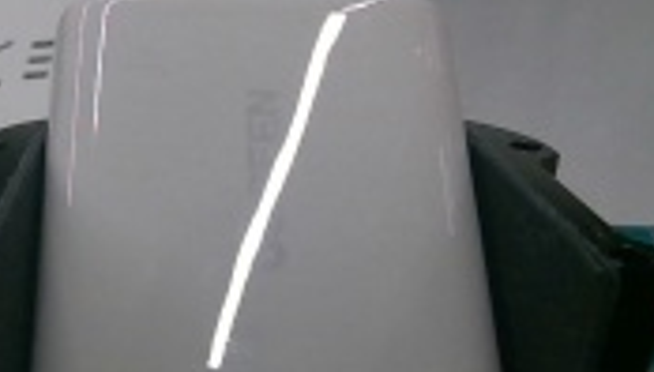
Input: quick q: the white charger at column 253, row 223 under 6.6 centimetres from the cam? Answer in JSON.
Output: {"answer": false}
